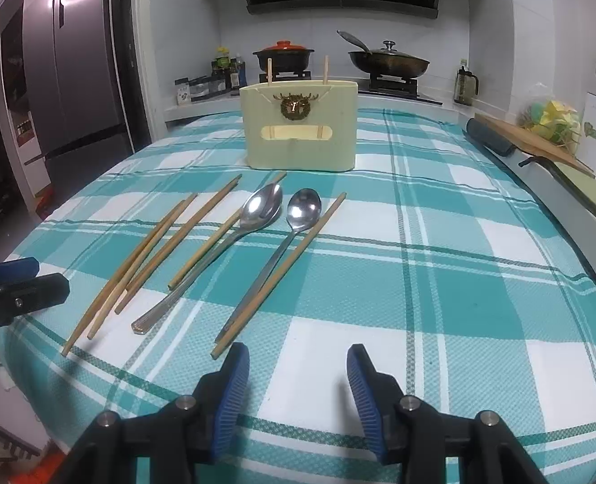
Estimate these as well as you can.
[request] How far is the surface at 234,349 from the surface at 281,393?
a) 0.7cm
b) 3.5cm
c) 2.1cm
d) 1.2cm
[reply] b
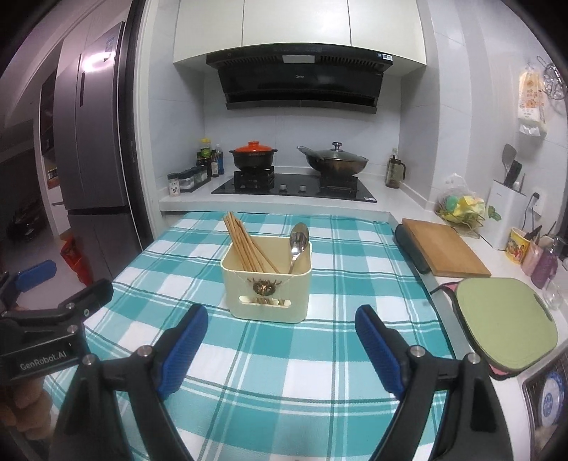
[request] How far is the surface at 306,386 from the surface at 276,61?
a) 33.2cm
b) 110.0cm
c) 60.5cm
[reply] b
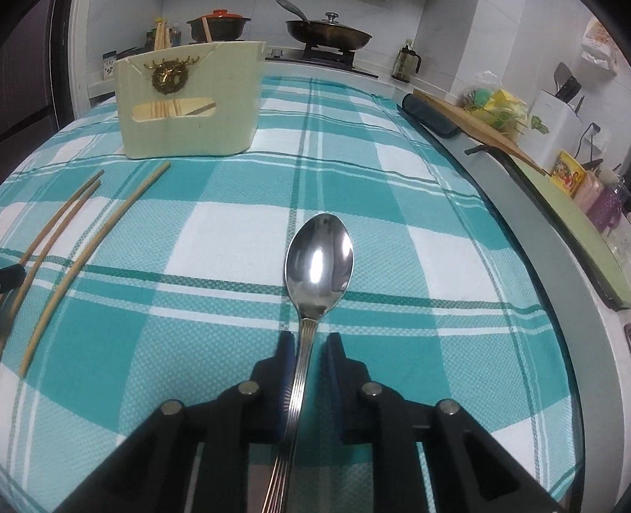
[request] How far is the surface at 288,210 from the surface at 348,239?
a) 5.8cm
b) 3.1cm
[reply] a
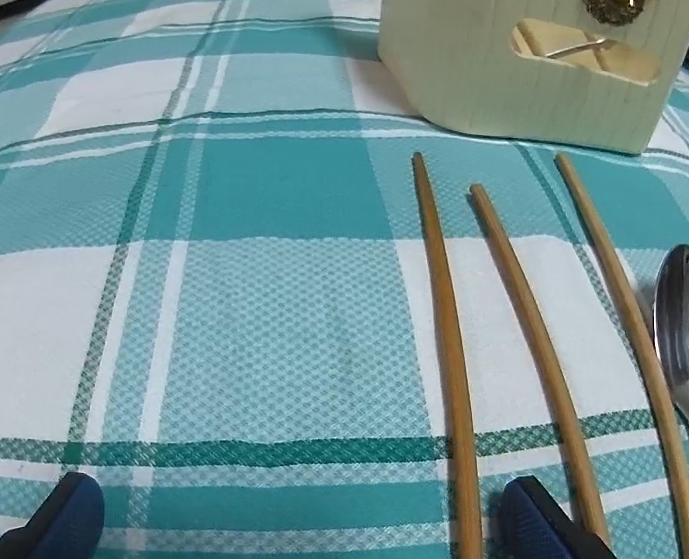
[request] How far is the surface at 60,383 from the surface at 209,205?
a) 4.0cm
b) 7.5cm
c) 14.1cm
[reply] b
